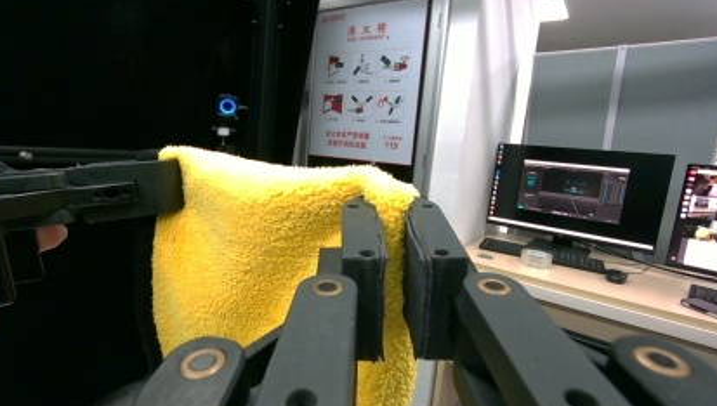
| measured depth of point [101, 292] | 129cm |
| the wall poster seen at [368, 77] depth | 148cm |
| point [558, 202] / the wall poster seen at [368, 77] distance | 91cm |
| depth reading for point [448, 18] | 130cm |
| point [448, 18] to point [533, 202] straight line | 81cm |
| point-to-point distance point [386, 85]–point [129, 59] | 87cm |
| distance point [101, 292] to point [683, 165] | 212cm |
